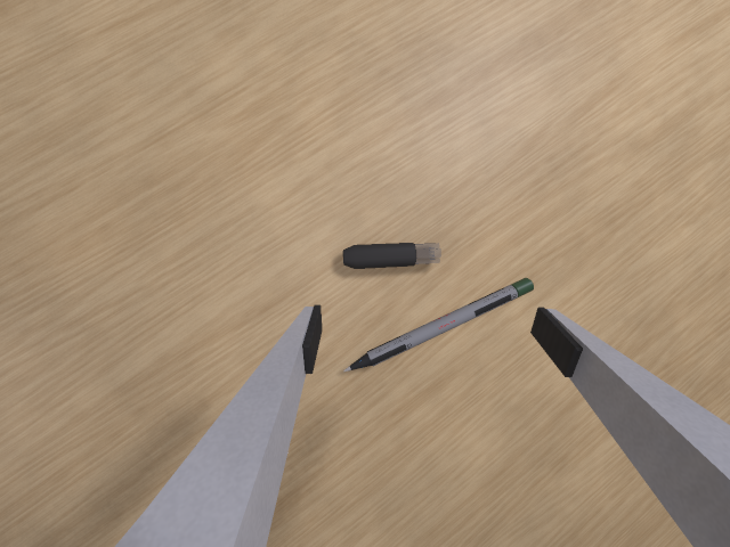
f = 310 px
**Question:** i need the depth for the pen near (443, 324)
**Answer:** 18.3 centimeters

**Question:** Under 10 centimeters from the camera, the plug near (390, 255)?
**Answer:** no

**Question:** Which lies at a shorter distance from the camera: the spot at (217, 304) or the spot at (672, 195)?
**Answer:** the spot at (217, 304)

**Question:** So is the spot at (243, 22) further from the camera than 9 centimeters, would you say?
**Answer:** yes

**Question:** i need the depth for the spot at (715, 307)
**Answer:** 22.7 centimeters

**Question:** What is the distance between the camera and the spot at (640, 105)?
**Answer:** 21.1 centimeters

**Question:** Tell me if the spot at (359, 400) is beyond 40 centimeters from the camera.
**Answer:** no

